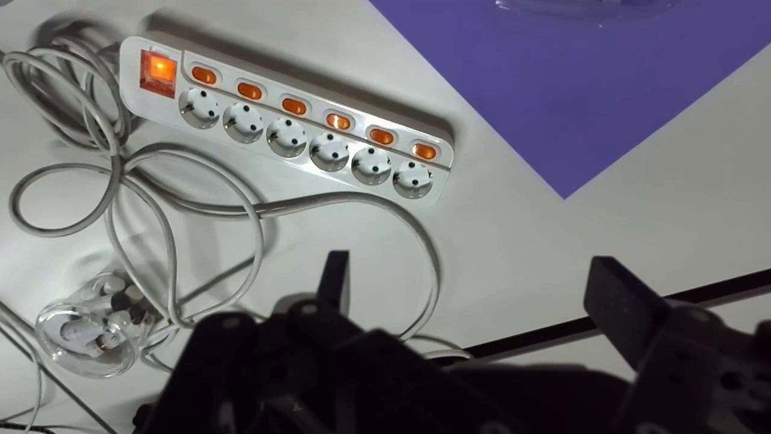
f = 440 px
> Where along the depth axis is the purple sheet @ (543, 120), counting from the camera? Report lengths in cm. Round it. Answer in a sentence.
The purple sheet @ (543, 120) appears at a camera distance of 43 cm.
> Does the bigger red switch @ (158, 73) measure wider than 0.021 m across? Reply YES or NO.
YES
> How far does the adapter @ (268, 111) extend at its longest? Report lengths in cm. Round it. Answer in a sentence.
The span of the adapter @ (268, 111) along its longest direction is 31 cm.
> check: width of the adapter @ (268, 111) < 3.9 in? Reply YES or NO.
YES
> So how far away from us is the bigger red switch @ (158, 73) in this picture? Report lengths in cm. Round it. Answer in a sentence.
The estimated depth of the bigger red switch @ (158, 73) from the camera is 39 cm.
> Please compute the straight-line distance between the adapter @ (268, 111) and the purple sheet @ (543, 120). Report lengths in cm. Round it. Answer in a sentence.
distance from the adapter @ (268, 111) to the purple sheet @ (543, 120) is roughly 26 cm
